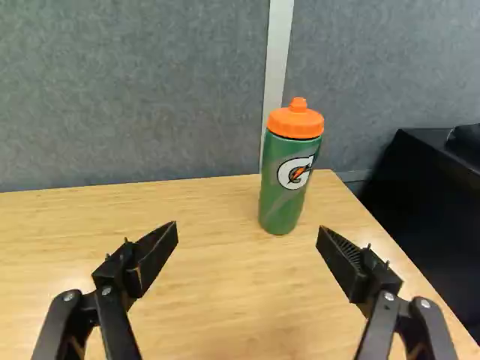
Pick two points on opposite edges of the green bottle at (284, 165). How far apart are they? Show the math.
Real span ≈ 6.7 cm
Endpoints: (263, 161), (312, 170)
Span in the image = √((312 − 263)² + (170 − 161)²) = 50 px
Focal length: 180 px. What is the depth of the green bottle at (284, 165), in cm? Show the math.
Distance = focal length × real span ÷ span in the image = 180 × 6.7 ÷ 50 = 24.1 cm
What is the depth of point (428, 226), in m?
0.403
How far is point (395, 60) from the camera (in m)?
0.370
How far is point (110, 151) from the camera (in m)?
0.399
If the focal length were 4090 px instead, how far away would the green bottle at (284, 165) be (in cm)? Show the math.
Distance = focal length × real span ÷ span in the image = 4090 × 6.7 ÷ 50 = 548.1 cm
